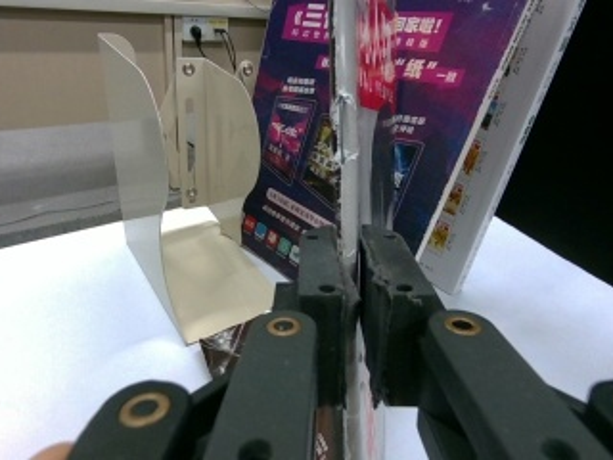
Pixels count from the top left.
Which is at less depth: the point at (512, 112) or the point at (397, 322)?
Answer:
The point at (397, 322)
Is the point at (96, 152) nearer than 500 cm to the camera or not? Answer yes or no.
Answer:
Yes
depth of the point at (510, 248)
(Unit: centimetres)
Answer:
Roughly 44.6 cm
